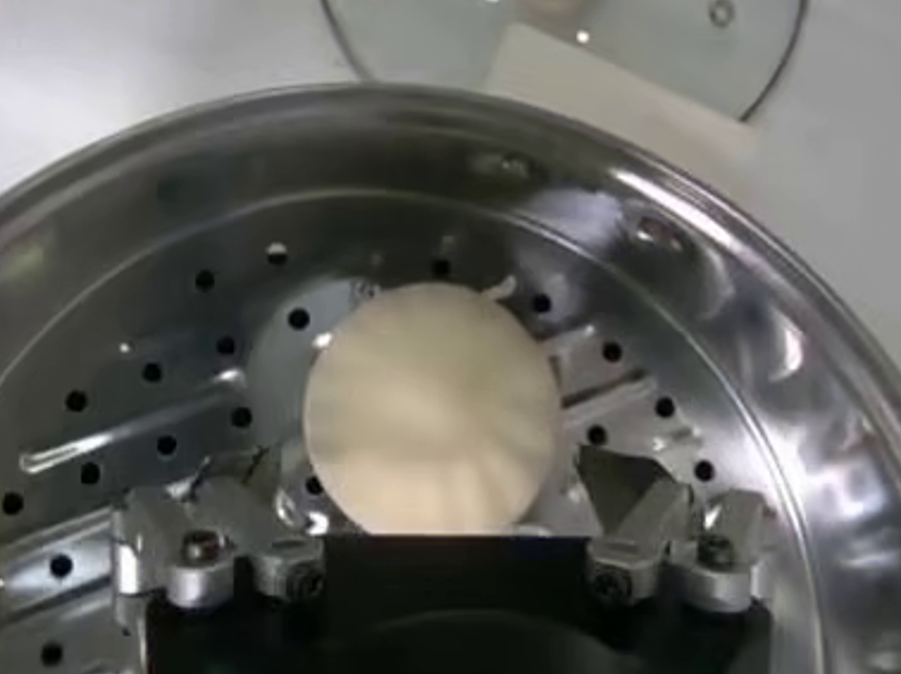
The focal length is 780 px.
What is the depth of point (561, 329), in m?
0.257
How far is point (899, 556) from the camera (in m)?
0.189
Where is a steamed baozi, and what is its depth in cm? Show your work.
Position in the image: (430, 413)
Edge pixels: (303, 408), (561, 408)
Span in pixels = 561 - 303 = 258 px
Real span ~ 7.2 cm
Distance = focal length * real span / span in pixels = 780 * 7.2 / 258 = 21.8 cm
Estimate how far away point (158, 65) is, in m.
0.423
